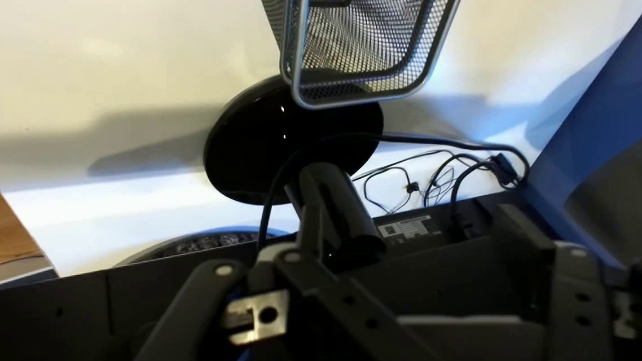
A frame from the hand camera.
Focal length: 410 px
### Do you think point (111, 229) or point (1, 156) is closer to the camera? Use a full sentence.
When point (111, 229) and point (1, 156) are compared by distance to the camera, the closer is point (1, 156).

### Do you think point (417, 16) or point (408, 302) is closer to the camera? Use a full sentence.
When point (417, 16) and point (408, 302) are compared by distance to the camera, the closer is point (417, 16).

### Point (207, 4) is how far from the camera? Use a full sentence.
In camera coordinates, point (207, 4) has a depth of 12.9 in.

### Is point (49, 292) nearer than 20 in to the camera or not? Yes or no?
Yes

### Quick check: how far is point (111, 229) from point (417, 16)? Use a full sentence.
Going straight from point (111, 229) to point (417, 16) covers 15.9 in.

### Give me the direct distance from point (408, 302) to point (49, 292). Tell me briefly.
Straight-line distance, point (408, 302) to point (49, 292): 11.0 in.

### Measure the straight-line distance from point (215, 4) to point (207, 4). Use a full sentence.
The estimated distance from point (207, 4) to point (215, 4) is 0.3 in.

